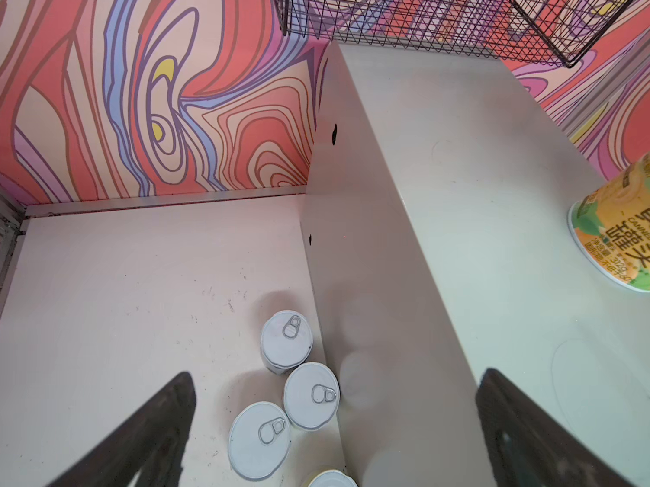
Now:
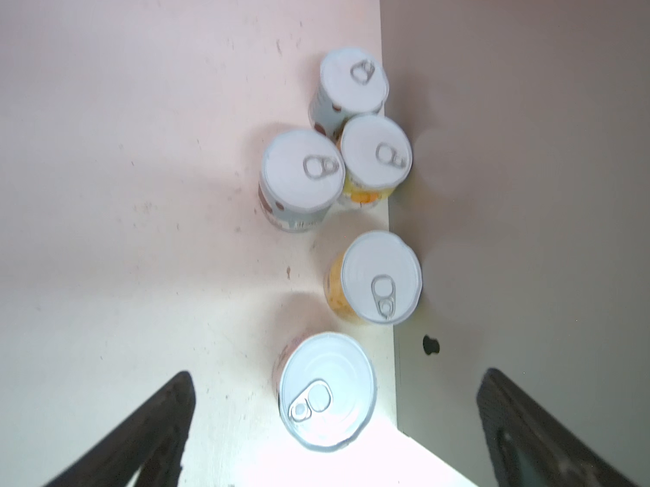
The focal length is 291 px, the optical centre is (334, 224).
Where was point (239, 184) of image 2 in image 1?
[216, 446]
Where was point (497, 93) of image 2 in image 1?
[365, 387]
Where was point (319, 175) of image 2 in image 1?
[271, 438]
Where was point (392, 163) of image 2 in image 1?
[325, 400]
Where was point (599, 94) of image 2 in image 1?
[396, 437]
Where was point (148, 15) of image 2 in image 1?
[130, 322]
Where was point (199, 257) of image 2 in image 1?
out of view
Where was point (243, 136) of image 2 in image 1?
[213, 399]
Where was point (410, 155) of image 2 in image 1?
[338, 387]
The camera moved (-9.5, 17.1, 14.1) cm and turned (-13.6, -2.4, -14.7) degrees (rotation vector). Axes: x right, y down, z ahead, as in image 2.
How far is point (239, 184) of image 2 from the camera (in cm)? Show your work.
Same point in image 1: (216, 446)
Lens distortion: small, but non-square pixels can throw off triangulation
Estimated depth ≈ 30.0 cm
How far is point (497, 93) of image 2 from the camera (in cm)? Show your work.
Same point in image 1: (365, 387)
Lens distortion: small, but non-square pixels can throw off triangulation
Estimated depth ≈ 19.3 cm
